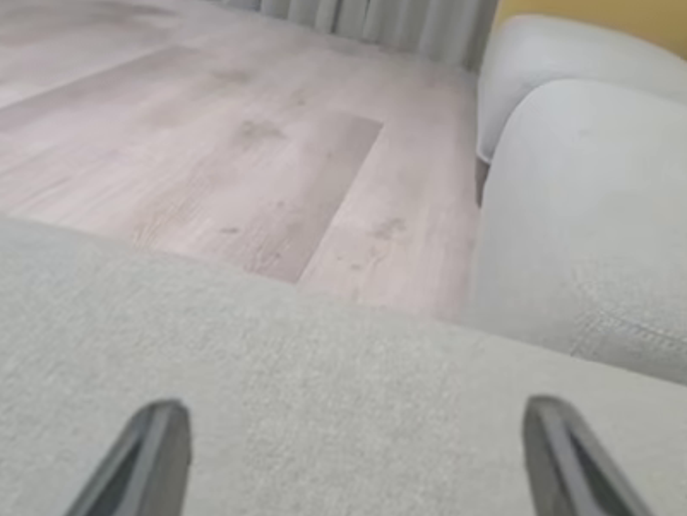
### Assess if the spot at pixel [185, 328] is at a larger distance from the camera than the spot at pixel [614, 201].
No.

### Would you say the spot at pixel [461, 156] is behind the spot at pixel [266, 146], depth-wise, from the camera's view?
Yes.

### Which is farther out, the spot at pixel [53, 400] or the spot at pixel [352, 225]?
The spot at pixel [352, 225].

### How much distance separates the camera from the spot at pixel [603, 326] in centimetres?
60.5 centimeters.

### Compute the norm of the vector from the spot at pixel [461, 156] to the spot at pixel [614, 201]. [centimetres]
150.3 centimeters.

